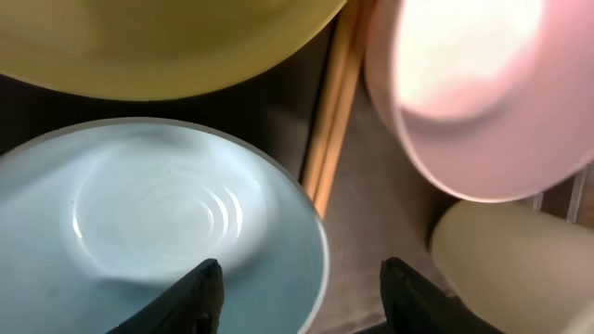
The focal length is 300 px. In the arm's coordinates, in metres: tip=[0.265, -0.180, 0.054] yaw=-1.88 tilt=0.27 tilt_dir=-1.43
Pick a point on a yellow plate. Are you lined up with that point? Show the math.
Yellow plate: pixel (108, 49)
Spot straight below the gripper: (270, 202)
Offset right in the picture ≈ -0.058 m
Offset up in the picture ≈ 0.067 m
Picture right, in the arm's axes = (cos(yaw), sin(yaw)) = (cos(-1.88), sin(-1.88)) = (-0.304, -0.953)
Picture up, in the arm's axes = (-sin(yaw), cos(yaw)) = (0.953, -0.304)
Move = offset right × picture right + offset up × picture up = -0.058 × (-0.304, -0.953) + 0.067 × (0.953, -0.304) = (0.081, 0.035) m
New position = tip + move = (0.265, -0.180) + (0.081, 0.035) = (0.346, -0.145) m
Distance to move = √(0.081² + 0.035²) = 0.088 m
Lined up (within 0.02 m)? 0.088 ≥ 0.02, so no
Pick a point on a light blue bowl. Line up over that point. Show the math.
Light blue bowl: pixel (139, 196)
Spot straight below the gripper: (270, 202)
Offset right in the picture ≈ -0.058 m
Offset up in the picture ≈ 0.005 m
Picture right, in the arm's axes = (cos(yaw), sin(yaw)) = (cos(-1.88), sin(-1.88)) = (-0.304, -0.953)
Picture up, in the arm's axes = (-sin(yaw), cos(yaw)) = (0.953, -0.304)
Move = offset right × picture right + offset up × picture up = -0.058 × (-0.304, -0.953) + 0.005 × (0.953, -0.304) = (0.022, 0.054) m
New position = tip + move = (0.265, -0.180) + (0.022, 0.054) = (0.287, -0.126) m
Distance to move = √(0.022² + 0.054²) = 0.058 m
Lined up to begin with (within 0.02 m)? 0.058 ≥ 0.02, so no
